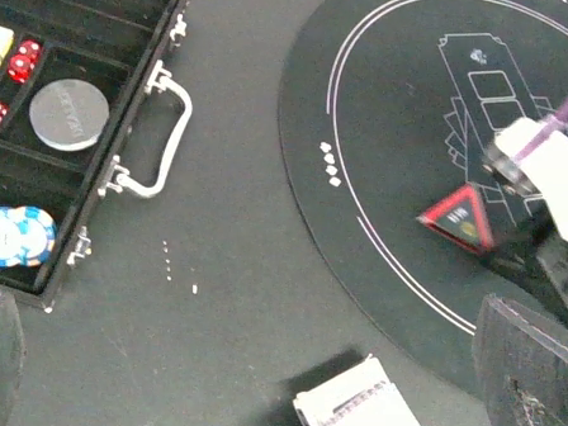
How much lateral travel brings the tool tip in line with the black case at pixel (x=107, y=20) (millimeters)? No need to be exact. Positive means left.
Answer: +126
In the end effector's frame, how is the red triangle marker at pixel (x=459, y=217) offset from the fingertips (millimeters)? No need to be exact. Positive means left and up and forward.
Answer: -181, -164, +295
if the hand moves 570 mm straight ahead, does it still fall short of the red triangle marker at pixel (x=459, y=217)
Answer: no
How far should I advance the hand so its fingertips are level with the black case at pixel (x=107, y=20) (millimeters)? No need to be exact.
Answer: 365
